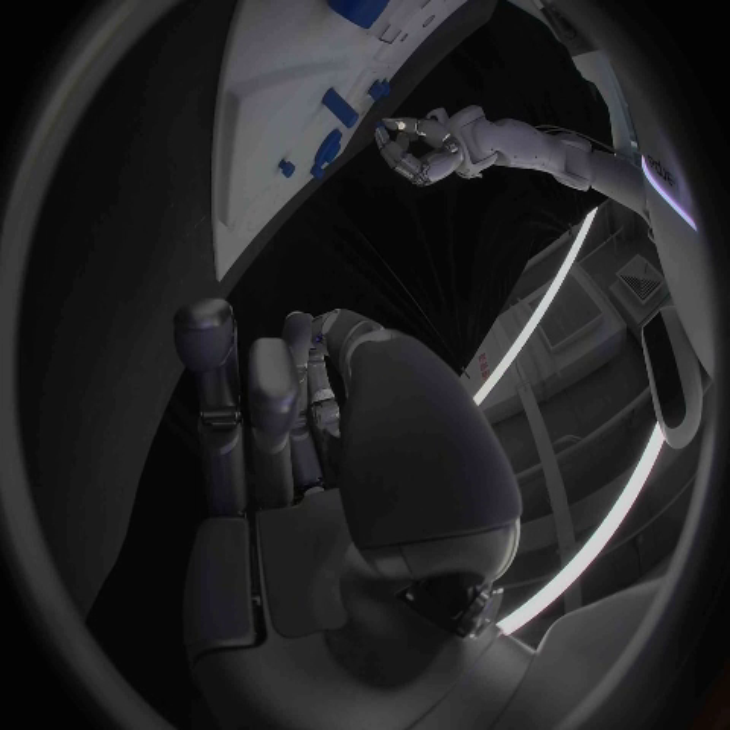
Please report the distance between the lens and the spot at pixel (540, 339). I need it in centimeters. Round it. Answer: roughly 200 cm
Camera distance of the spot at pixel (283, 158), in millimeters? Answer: roughly 162 mm
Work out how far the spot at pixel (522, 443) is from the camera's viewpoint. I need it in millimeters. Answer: roughly 1973 mm
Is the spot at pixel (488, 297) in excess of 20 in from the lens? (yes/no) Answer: yes
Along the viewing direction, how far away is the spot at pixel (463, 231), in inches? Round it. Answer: roughly 32 in
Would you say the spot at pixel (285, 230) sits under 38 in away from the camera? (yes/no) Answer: yes
